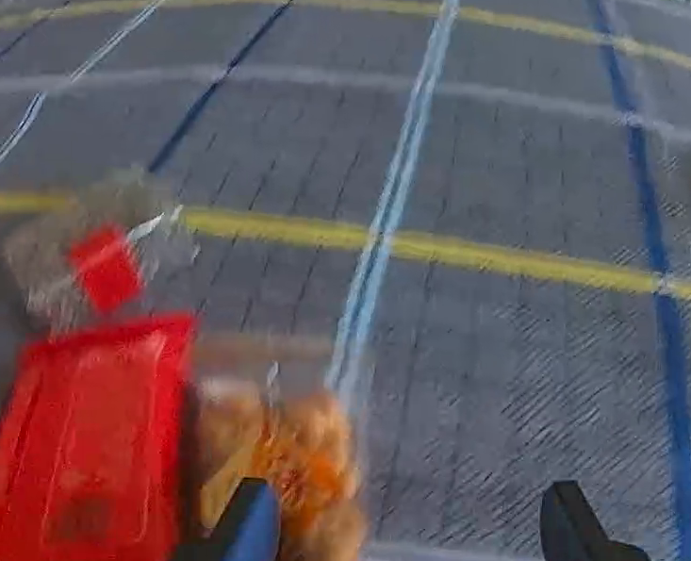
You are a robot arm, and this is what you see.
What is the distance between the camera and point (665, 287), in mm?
188 mm
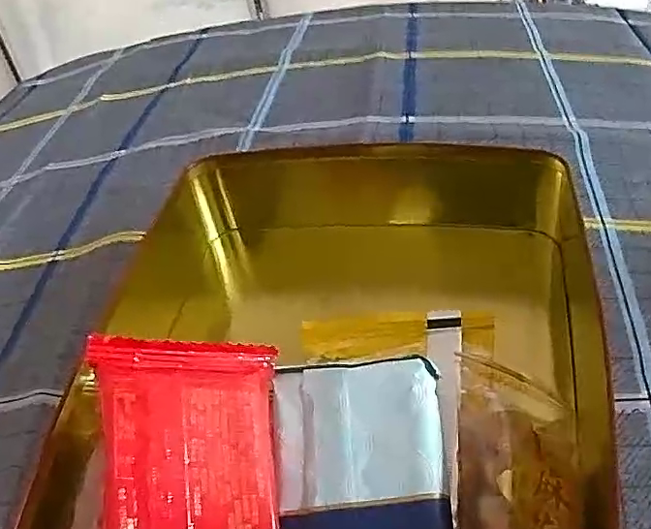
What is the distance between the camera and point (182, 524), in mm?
147 mm
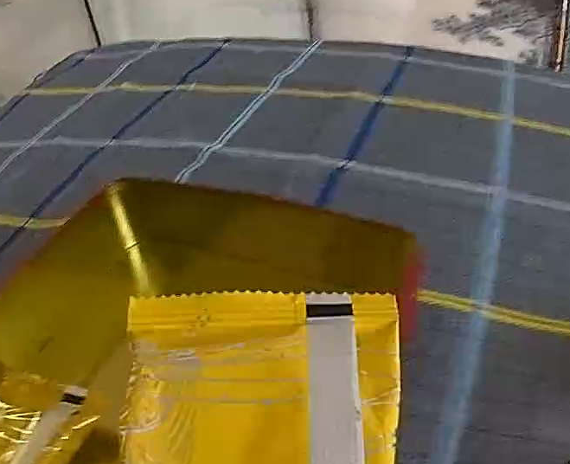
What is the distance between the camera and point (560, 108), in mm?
422 mm
